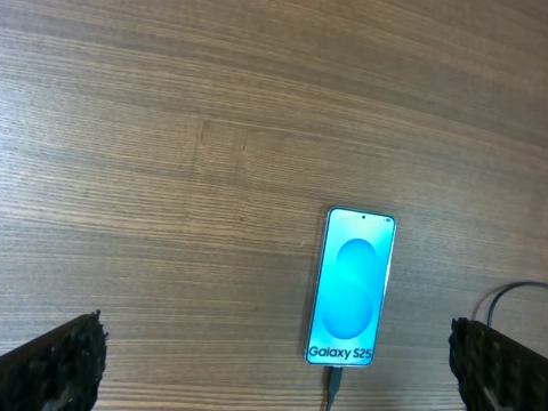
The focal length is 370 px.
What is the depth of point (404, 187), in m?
0.365
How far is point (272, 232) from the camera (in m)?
0.328
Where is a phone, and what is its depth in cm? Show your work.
Pixel: (359, 230)
Edges: (338, 365), (363, 211)
Apparent span = sqrt((363 - 338)^2 + (365 - 211)^2) = 156 px
True span ≈ 14.6 cm
Distance from the camera = focal length * true span / apparent span = 370 * 14.6 / 156 = 34.6 cm
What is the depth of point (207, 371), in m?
0.318
